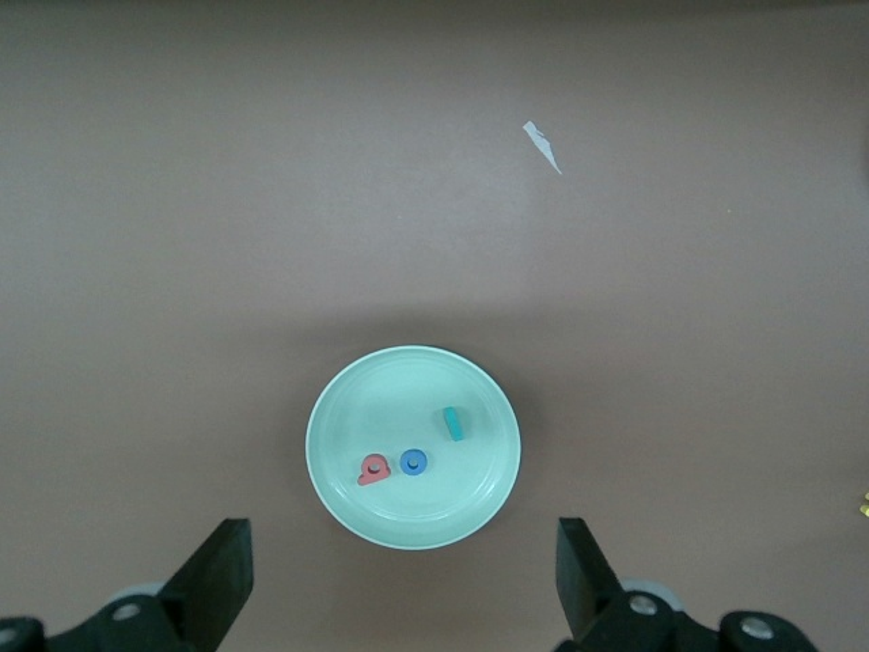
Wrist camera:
For the fingers to line up with the green plate at (340, 409), the hand should shift 8.3 cm to the left.
